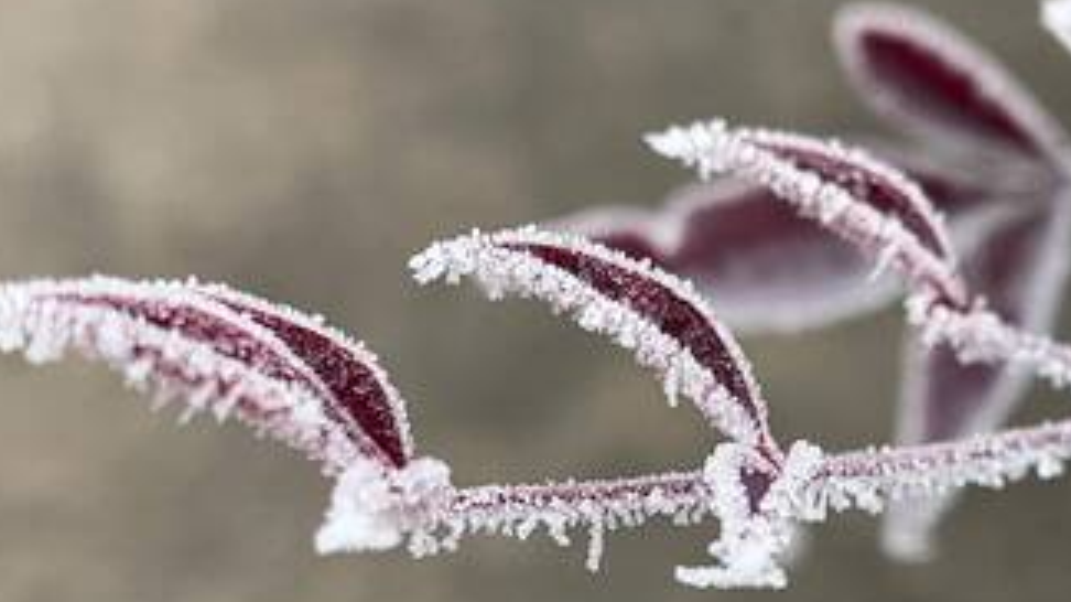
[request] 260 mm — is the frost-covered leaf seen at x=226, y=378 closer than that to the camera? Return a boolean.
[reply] true
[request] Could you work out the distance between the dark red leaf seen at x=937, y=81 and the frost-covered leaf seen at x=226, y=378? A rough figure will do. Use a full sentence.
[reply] The estimated distance from the frost-covered leaf seen at x=226, y=378 to the dark red leaf seen at x=937, y=81 is 78 mm.
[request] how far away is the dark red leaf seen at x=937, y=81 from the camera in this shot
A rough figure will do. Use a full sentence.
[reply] The dark red leaf seen at x=937, y=81 sits 215 mm from the camera.
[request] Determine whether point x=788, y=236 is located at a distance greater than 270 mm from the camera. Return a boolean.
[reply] false
